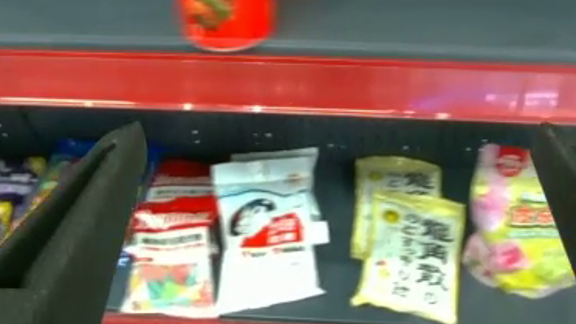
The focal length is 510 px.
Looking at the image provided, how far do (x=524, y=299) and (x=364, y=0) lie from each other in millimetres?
476

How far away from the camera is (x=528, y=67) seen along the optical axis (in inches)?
13.58

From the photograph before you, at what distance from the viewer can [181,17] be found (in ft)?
1.278

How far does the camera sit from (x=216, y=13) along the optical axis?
33.3 cm

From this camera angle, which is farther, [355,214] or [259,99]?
[355,214]

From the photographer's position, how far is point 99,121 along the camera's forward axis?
834mm

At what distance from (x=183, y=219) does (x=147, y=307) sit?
12.5 centimetres

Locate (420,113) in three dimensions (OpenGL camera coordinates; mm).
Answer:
(95, 34, -362)

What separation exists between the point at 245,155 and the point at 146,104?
1.456ft

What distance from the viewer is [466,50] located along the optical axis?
35.1cm

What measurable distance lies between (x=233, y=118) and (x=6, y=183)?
1.226 ft

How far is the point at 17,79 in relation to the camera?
14.84 inches

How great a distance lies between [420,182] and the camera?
0.782 meters

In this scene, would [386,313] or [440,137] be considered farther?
[440,137]

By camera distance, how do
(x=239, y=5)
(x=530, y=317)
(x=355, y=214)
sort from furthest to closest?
(x=355, y=214) → (x=530, y=317) → (x=239, y=5)

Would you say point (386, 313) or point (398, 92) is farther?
point (386, 313)

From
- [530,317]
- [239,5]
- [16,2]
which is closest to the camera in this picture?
[239,5]

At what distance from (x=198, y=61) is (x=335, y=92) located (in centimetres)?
9.8

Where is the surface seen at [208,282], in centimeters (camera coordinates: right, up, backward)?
(-10.5, -16.2, -68.0)

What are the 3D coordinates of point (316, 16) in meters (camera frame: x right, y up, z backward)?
(0.022, 0.110, -0.386)

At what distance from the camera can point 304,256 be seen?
2.259 ft

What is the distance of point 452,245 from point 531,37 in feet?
1.314

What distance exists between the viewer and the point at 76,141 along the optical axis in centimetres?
84.9
